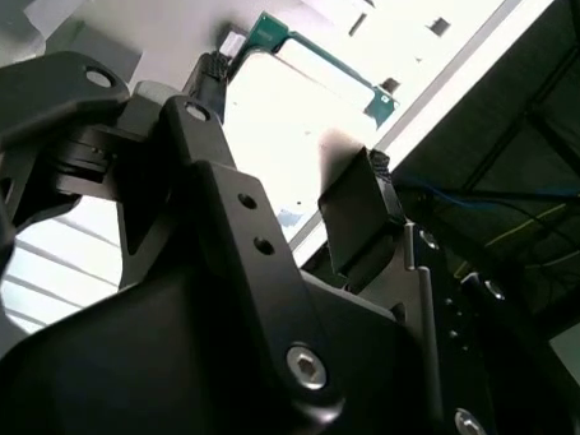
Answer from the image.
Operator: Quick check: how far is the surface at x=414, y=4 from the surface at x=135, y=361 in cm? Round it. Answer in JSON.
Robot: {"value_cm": 27}
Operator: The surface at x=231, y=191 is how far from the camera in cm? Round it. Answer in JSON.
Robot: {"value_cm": 9}
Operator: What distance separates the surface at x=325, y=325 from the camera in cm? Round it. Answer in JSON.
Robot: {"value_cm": 9}
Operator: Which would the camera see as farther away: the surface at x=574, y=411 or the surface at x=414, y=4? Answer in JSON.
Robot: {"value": "surface at x=414, y=4"}
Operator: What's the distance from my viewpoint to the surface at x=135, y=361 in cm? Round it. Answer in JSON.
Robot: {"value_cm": 6}
